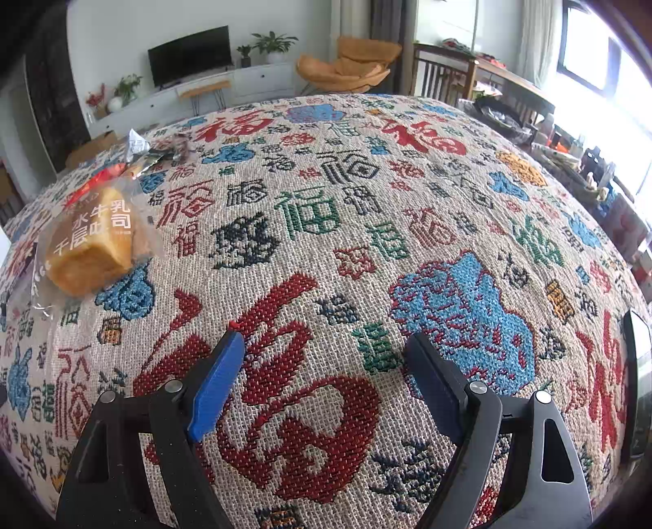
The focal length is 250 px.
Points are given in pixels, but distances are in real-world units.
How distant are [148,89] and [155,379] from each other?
9.743 ft

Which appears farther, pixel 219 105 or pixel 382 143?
pixel 219 105

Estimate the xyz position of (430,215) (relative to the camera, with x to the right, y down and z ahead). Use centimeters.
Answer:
(8.0, -4.1, 17.4)

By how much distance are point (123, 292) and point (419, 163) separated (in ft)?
0.915

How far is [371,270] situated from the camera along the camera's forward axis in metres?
0.143

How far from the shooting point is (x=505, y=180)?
223 millimetres

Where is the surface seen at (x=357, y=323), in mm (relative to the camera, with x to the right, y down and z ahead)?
(17, 27, 123)

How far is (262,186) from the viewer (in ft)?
0.649

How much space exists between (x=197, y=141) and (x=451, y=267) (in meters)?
0.329

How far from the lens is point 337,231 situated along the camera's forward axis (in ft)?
0.534

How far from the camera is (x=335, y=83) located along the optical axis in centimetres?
130.4

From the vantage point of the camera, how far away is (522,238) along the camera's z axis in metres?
0.163

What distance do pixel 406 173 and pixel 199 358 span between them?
0.218 meters

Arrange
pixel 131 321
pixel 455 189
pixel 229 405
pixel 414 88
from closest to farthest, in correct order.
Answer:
1. pixel 229 405
2. pixel 131 321
3. pixel 455 189
4. pixel 414 88

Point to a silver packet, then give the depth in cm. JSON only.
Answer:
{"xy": [136, 145], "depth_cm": 24.0}

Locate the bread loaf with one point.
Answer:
(91,244)

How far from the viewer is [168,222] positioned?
0.172 meters

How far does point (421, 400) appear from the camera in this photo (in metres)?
0.097

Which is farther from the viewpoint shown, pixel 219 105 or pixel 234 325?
pixel 219 105
